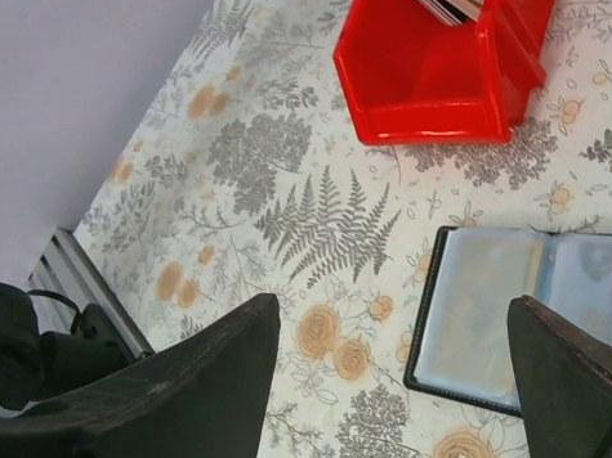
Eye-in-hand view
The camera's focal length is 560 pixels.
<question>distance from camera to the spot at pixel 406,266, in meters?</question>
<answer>0.368 meters.</answer>
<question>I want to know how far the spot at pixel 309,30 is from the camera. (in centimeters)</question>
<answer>56.5 centimeters.</answer>
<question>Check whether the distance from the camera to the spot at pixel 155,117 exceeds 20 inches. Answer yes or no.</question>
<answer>Yes.</answer>
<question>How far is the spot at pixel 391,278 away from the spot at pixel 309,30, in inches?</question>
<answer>12.0 inches.</answer>
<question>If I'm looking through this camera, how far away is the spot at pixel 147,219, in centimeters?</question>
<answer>64.5 centimeters.</answer>
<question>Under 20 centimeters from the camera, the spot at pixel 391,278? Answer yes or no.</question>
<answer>No.</answer>
